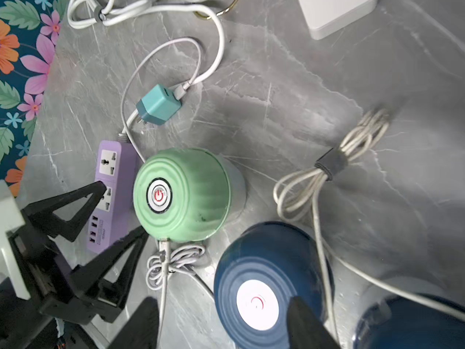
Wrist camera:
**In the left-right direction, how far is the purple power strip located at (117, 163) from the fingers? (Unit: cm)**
14.8 cm to the left.

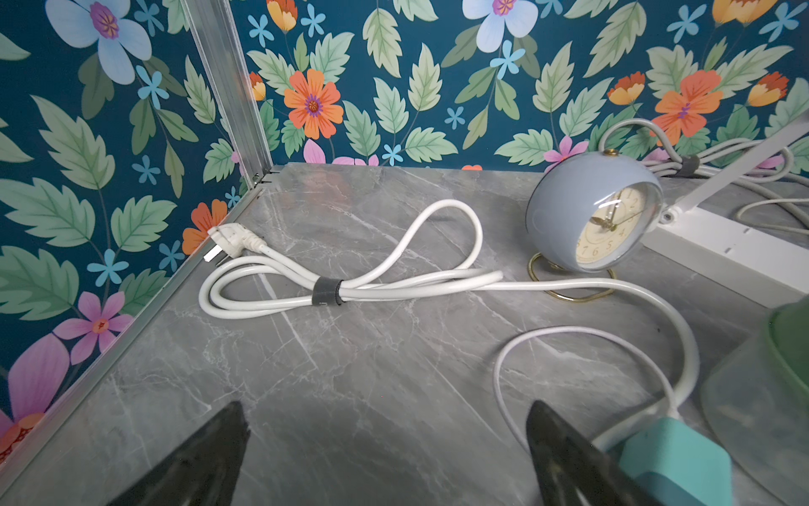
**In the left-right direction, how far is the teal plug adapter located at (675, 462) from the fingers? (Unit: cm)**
12.4 cm to the right.

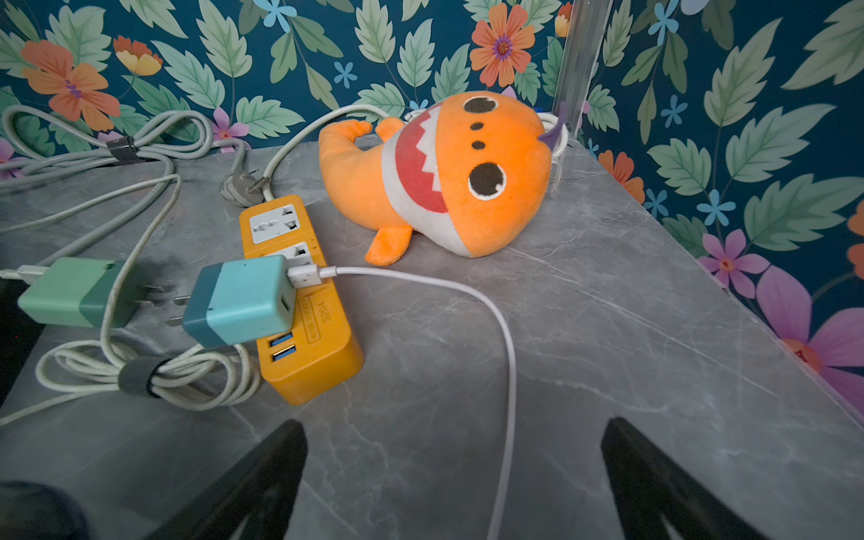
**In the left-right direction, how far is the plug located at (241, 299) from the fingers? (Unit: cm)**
10.9 cm to the left.

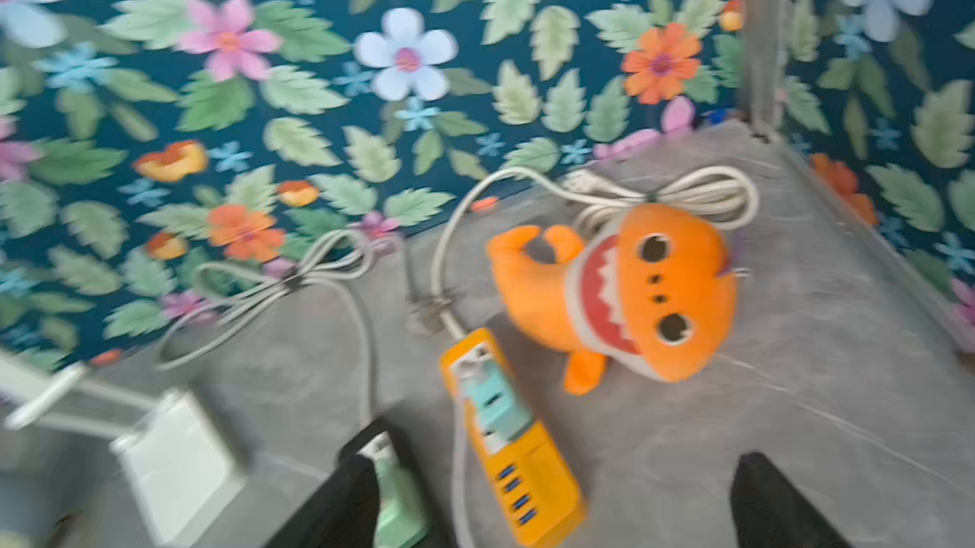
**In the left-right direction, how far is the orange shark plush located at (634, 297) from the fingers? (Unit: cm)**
6.2 cm to the right.

